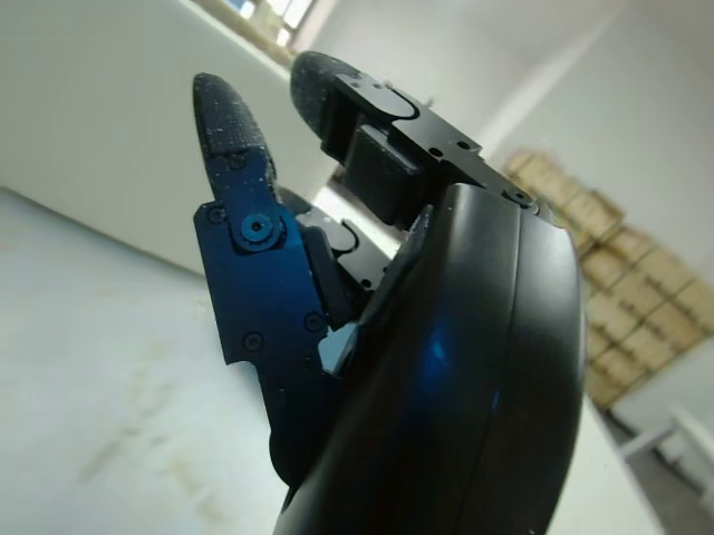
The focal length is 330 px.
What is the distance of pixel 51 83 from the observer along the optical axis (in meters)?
0.158

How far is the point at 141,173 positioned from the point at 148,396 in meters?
0.117

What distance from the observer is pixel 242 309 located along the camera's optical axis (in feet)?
0.227

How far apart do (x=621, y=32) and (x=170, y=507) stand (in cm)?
330.8

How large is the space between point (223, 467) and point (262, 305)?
0.115 meters

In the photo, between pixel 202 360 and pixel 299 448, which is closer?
pixel 299 448

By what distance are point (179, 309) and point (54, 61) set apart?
0.441ft

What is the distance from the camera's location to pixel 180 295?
0.199 meters

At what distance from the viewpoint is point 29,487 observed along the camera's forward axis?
10.5cm

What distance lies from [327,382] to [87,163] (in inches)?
7.50

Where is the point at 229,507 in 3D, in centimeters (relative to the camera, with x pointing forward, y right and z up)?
(13.4, -4.7, -10.0)

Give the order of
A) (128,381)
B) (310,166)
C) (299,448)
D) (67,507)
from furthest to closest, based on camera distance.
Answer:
(310,166) → (128,381) → (67,507) → (299,448)

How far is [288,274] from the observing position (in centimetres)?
7.0

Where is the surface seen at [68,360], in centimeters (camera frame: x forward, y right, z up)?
(14.0, -11.7, -4.2)

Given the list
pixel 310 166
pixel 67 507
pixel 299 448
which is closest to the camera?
pixel 299 448

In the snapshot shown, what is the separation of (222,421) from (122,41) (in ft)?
0.603

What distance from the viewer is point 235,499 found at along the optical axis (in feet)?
0.452

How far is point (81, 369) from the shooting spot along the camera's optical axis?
141 millimetres

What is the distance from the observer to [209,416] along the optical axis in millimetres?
157

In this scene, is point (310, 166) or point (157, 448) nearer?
point (157, 448)

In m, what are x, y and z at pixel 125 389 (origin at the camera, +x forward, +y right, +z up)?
(0.145, -0.095, -0.056)

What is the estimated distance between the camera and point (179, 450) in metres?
0.139

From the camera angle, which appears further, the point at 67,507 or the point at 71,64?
the point at 71,64
